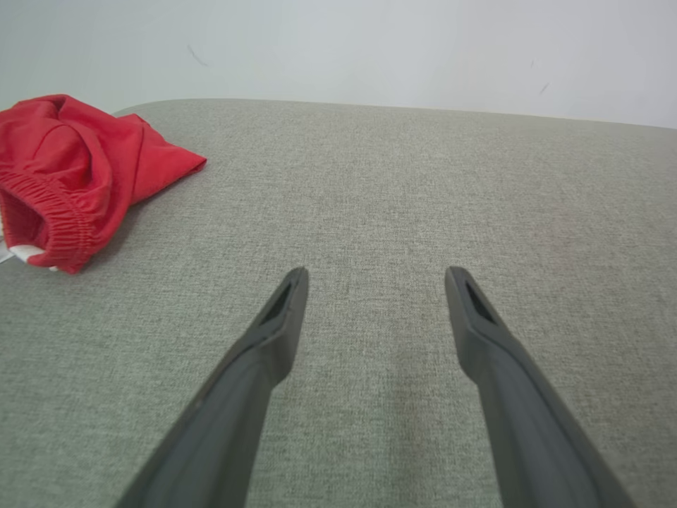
hey which is further back, the crumpled red garment at (63, 162) or the surface at (89, 54)
Use a full sentence. In this photo, of the crumpled red garment at (63, 162) and the surface at (89, 54), the more distant one is the surface at (89, 54).
Which is at a greater distance from the camera, the surface at (662, 389) or the surface at (81, 170)? Use a full sentence. Comparing how far the surface at (662, 389) and the surface at (81, 170) are from the camera, the farther is the surface at (81, 170).
I need to know: is the surface at (538, 194) over 10cm from the camera? Reply YES or NO. YES
Camera distance of the surface at (348, 336) (cm)? Use a full sentence. From the lens, the surface at (348, 336) is about 17cm away.
